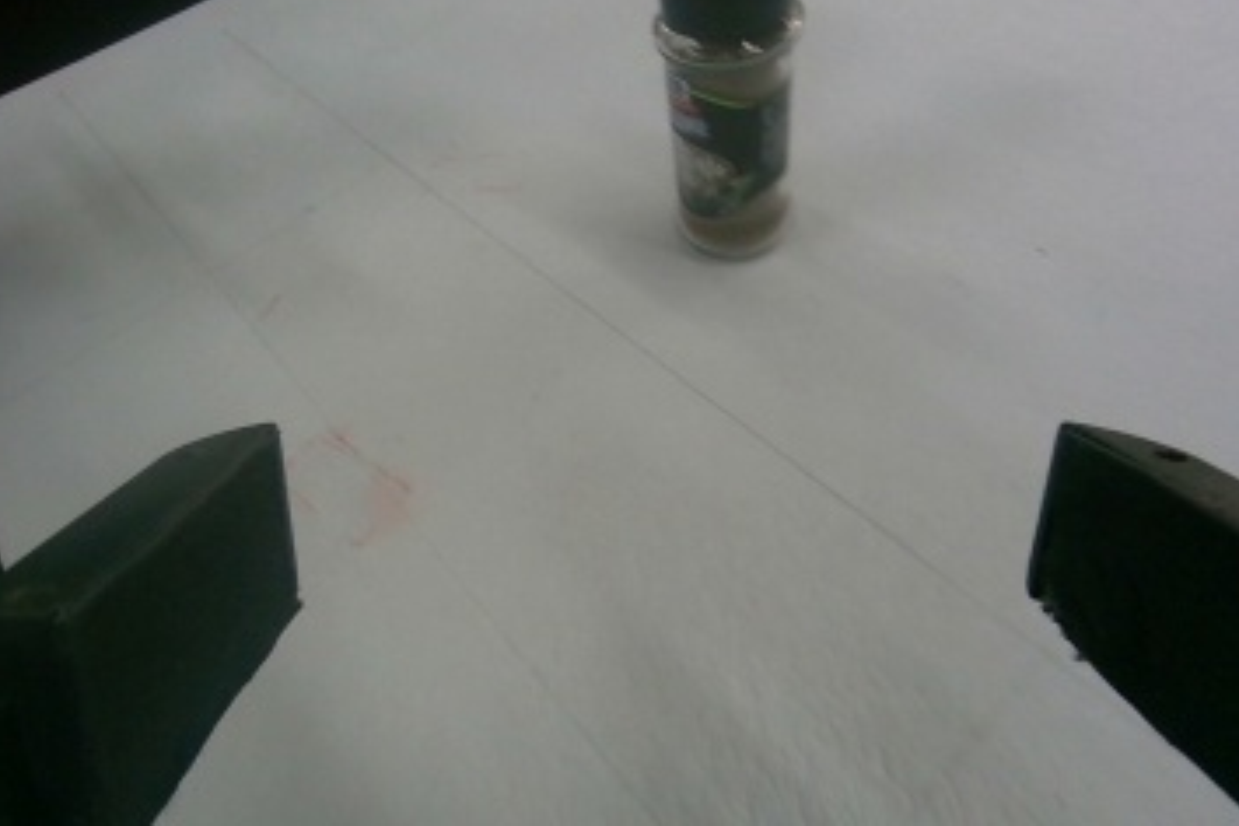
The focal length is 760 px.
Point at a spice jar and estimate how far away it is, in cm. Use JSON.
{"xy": [729, 29], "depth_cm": 20.0}
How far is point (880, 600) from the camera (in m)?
0.192
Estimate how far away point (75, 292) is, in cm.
31.9
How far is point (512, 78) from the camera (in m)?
0.357
